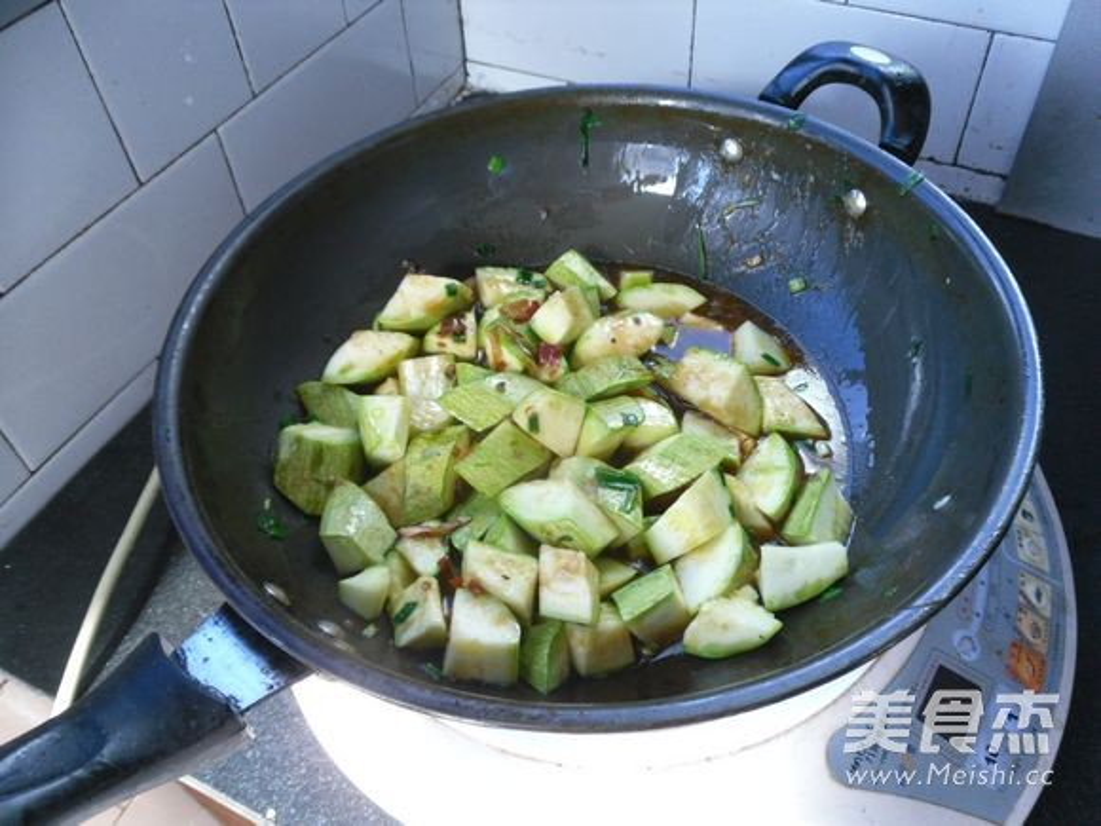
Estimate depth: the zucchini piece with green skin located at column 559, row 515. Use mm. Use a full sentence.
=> The zucchini piece with green skin located at column 559, row 515 is at a depth of 544 millimeters.
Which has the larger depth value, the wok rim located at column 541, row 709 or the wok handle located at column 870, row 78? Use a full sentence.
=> Comparing the wok handle located at column 870, row 78 and the wok rim located at column 541, row 709, the more distant object is the wok handle.
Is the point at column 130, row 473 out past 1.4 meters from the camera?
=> no
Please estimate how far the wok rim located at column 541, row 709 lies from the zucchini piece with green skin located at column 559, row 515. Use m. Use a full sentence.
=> As the crow flies, the wok rim located at column 541, row 709 to the zucchini piece with green skin located at column 559, row 515 is 0.117 meters.
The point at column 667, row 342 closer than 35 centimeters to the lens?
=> no
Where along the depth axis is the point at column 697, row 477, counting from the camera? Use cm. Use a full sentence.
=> The point at column 697, row 477 lies at roughly 56.6 centimeters from the camera.
